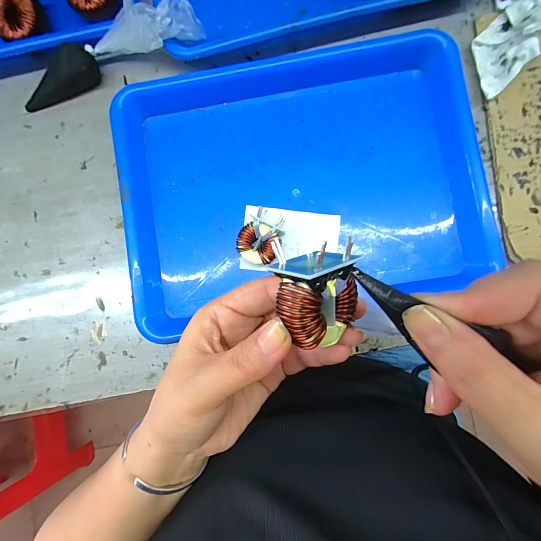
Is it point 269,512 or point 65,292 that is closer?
point 269,512

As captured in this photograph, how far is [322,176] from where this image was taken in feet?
0.989

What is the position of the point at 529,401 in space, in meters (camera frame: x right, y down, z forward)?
(0.089, 0.045, 0.103)

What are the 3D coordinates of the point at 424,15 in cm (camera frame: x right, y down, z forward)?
(16.5, -27.4, 32.1)

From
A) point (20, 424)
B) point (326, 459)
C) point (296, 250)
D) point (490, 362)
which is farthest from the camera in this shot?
point (20, 424)

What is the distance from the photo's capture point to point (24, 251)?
31.2 cm

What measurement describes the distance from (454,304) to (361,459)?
0.132m

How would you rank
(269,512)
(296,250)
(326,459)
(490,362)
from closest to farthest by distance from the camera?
(490,362) → (269,512) → (326,459) → (296,250)

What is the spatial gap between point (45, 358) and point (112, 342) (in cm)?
7.0

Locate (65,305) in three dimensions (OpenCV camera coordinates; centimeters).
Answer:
(-21.0, 3.5, 30.6)

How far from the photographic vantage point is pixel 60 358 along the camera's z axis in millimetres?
301

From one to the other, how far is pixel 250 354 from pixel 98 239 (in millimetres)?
253

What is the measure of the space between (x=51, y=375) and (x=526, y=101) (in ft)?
1.797

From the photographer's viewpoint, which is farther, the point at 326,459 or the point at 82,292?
the point at 82,292

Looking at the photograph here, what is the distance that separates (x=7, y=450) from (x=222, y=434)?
1.470 meters

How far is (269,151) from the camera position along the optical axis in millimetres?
306

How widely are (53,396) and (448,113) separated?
1.553ft

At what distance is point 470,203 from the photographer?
0.276 meters

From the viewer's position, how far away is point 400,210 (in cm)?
29.6

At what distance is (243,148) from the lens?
1.011ft

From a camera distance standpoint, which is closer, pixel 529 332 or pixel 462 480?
pixel 529 332

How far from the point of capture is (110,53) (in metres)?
0.309

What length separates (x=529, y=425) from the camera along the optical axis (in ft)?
0.333
